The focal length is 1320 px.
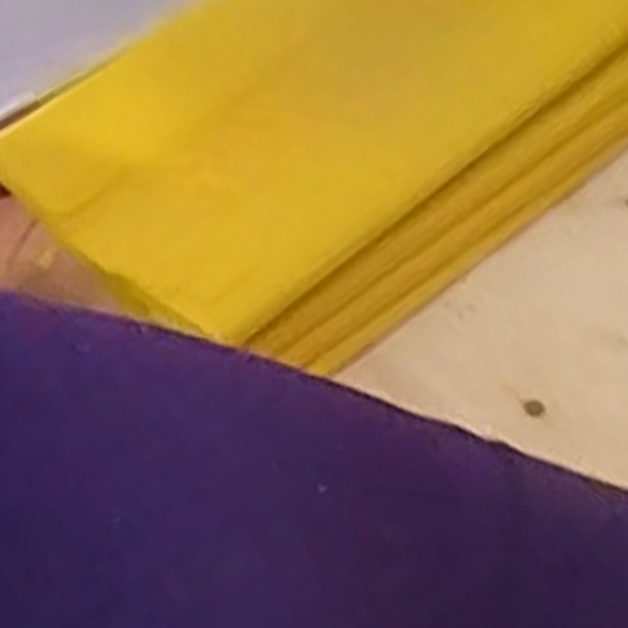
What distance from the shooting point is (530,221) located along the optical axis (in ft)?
1.68

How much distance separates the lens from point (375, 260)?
18.79 inches

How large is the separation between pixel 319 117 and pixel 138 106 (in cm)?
6.9

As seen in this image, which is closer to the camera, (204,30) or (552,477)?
(552,477)

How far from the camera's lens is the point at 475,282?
49.5 centimetres

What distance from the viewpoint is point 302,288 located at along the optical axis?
18.17 inches

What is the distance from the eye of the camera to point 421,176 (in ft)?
1.62

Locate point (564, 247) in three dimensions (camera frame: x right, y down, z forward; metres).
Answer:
(0.096, -0.026, 0.506)

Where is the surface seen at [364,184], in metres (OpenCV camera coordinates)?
(0.019, -0.048, 0.490)

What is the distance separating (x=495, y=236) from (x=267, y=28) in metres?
0.13

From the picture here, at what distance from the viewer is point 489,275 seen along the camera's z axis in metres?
0.50

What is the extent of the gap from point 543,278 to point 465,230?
1.36 inches

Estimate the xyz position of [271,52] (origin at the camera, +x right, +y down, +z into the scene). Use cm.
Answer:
(-1.7, -10.3, 52.9)

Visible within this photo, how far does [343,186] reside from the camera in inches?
19.28

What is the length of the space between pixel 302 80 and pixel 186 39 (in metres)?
0.05

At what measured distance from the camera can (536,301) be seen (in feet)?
1.61

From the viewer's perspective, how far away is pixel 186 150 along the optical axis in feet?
1.63

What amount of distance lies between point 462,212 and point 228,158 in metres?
0.09

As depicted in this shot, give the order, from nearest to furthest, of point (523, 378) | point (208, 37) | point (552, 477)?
point (552, 477), point (523, 378), point (208, 37)

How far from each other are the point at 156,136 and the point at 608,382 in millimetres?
190

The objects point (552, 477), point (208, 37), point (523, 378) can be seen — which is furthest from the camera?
point (208, 37)

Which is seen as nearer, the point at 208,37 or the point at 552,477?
the point at 552,477

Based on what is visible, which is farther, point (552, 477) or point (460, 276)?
point (460, 276)
